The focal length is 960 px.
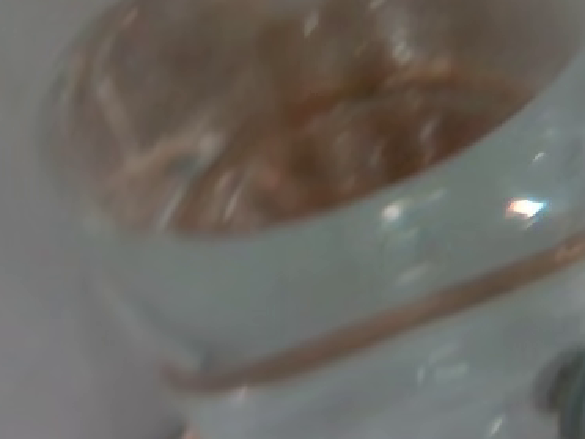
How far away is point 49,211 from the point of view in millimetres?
351

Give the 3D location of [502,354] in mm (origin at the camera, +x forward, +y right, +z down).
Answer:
(243, 54, 35)

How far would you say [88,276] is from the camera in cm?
37.1

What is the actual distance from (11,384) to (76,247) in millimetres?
61

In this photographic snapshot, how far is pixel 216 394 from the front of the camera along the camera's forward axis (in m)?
0.261

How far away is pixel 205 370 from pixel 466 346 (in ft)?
0.235

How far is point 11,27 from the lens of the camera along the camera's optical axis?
31.4 cm

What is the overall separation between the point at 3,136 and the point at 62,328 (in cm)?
8.5

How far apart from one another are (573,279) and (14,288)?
206 millimetres

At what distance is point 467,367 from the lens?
0.242 metres

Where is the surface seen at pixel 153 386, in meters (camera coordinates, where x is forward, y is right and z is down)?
(0.415, -0.060, 0.072)

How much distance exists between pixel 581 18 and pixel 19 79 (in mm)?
338

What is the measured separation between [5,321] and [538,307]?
0.206 meters

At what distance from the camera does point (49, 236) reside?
1.165 feet

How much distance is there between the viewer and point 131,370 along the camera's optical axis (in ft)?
1.324

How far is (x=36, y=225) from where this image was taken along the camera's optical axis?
0.350 m

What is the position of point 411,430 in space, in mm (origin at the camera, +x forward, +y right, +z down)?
(246, 31, 54)

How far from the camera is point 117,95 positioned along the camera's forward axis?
1.079 ft
